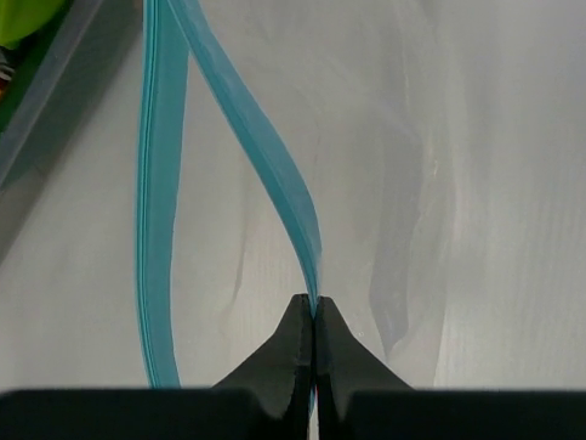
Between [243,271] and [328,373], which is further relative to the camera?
[243,271]

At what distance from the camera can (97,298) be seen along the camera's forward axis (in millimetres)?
365

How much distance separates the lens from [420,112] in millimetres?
292

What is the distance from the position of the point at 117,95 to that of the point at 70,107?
31 mm

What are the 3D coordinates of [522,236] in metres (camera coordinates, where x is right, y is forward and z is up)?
(0.143, 0.287, -0.010)

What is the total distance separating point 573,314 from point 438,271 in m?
0.088

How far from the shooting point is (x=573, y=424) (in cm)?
3.1

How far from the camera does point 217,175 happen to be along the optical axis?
32.9cm

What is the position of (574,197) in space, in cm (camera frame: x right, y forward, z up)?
(17.0, 27.7, 1.4)

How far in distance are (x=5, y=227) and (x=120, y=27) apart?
0.577 ft

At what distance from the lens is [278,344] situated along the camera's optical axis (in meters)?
0.101

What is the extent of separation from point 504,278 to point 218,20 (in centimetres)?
24.7

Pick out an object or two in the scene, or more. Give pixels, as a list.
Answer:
- light-blue zipper [163, 192]

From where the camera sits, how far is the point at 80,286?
36.7 cm

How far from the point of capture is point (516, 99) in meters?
0.279

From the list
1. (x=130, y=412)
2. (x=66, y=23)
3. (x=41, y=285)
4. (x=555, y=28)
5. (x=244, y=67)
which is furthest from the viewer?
(x=41, y=285)

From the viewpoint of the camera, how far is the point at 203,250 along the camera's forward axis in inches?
13.36

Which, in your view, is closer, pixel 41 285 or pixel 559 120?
pixel 559 120
